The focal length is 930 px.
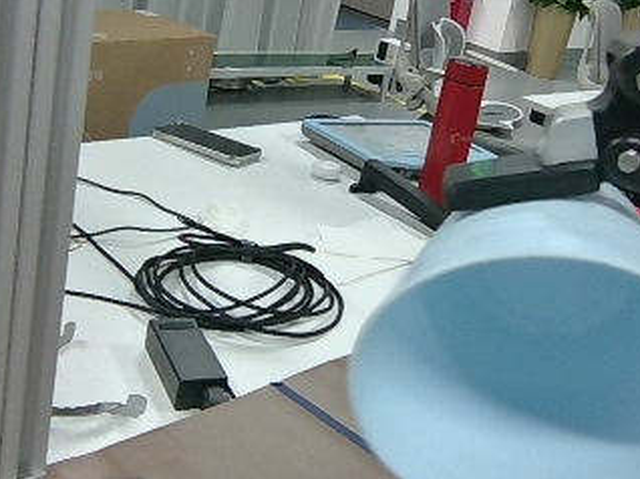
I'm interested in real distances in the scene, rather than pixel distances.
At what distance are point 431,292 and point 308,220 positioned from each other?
3.378ft

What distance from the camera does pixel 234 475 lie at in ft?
2.074

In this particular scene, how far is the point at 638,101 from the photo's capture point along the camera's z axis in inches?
8.97

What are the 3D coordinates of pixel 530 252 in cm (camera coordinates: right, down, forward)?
(4.1, 0.3, 18.2)

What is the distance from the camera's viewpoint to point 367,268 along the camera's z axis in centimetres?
115.2

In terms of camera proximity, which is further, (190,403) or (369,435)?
(190,403)

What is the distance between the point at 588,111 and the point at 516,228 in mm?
51

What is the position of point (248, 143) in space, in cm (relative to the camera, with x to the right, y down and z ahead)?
(-11.5, -15.4, 150.4)

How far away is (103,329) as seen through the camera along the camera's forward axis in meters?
0.913

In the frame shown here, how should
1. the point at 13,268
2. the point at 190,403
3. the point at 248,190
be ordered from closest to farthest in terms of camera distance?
the point at 13,268 < the point at 190,403 < the point at 248,190

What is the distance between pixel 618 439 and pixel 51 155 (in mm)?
338

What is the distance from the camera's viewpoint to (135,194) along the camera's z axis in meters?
1.229

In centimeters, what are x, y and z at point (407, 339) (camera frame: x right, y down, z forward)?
(2.1, 2.4, 22.4)

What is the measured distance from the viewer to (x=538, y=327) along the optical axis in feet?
0.804

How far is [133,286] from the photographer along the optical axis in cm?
99.7

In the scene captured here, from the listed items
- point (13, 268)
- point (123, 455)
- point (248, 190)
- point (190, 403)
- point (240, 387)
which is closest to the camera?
point (13, 268)

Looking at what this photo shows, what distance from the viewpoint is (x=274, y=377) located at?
89.7 cm

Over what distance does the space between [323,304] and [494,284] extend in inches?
31.46

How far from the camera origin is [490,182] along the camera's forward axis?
23.3 cm

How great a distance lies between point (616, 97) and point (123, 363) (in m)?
0.699

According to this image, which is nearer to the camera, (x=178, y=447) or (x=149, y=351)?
(x=178, y=447)

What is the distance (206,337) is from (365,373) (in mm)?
745

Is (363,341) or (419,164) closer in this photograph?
(363,341)
